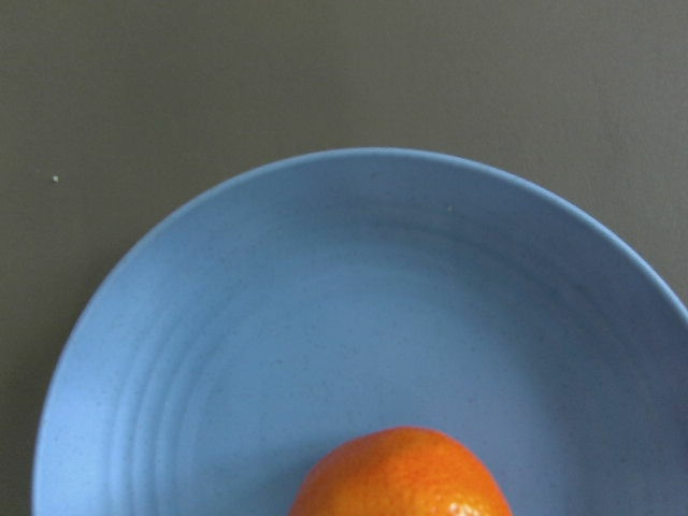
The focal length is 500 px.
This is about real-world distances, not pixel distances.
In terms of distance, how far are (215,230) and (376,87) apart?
83 millimetres

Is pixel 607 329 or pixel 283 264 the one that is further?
pixel 283 264

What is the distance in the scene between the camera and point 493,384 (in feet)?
0.581

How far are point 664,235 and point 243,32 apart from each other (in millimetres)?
178

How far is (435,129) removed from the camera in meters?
0.189

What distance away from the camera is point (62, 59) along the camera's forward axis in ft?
0.706

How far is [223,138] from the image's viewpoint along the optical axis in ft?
0.662

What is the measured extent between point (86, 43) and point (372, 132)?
0.132 metres

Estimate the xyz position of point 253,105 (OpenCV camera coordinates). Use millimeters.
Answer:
(-37, -61, 201)

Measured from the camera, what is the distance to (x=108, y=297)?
17.1cm

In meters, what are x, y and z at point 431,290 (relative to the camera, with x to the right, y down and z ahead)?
(0.032, 0.013, 0.182)

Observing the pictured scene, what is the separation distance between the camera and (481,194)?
0.529 ft

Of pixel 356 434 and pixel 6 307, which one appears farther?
pixel 6 307

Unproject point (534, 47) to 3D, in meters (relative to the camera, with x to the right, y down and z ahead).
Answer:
(0.070, -0.078, 0.184)

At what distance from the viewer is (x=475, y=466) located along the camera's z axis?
15.0cm

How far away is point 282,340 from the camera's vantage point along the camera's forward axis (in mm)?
189

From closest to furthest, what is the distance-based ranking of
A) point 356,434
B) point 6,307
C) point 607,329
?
point 607,329
point 356,434
point 6,307

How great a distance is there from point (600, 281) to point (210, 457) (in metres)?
0.154

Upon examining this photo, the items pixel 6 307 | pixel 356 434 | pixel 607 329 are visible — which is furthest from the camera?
pixel 6 307

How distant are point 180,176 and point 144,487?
122mm

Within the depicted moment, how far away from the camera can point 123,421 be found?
0.186 m

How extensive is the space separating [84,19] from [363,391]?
7.73 inches

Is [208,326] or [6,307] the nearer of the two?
[208,326]
